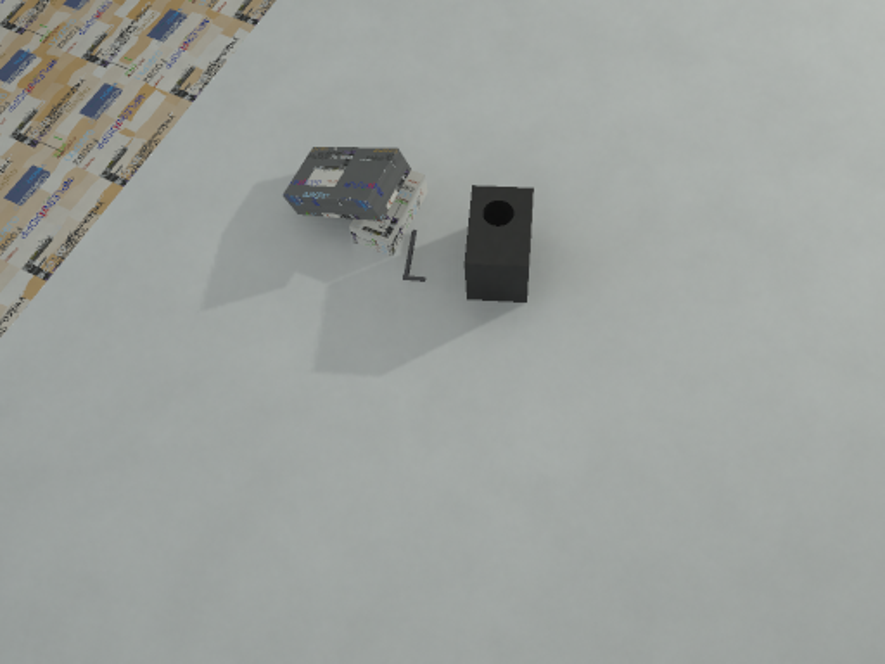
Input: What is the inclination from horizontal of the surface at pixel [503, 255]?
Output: 0 deg
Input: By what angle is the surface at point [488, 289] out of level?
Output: 90 deg
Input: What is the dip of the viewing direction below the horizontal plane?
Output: 63 deg
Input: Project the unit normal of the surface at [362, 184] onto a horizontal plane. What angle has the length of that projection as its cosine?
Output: 67 deg
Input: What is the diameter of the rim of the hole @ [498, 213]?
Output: 2.2 centimeters
